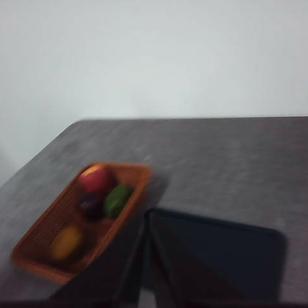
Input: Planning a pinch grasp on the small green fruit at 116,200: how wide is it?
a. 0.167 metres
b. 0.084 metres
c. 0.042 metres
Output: c. 0.042 metres
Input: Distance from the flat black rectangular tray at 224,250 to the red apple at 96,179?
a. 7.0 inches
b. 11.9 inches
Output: b. 11.9 inches
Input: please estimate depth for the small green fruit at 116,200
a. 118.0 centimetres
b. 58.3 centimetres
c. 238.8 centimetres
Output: b. 58.3 centimetres
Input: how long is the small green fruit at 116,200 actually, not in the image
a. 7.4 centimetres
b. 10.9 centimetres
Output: a. 7.4 centimetres
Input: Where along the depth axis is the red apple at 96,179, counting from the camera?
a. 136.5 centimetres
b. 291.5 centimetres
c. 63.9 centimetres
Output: c. 63.9 centimetres
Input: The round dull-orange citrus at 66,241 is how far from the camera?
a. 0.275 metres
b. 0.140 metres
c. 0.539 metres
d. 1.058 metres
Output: c. 0.539 metres
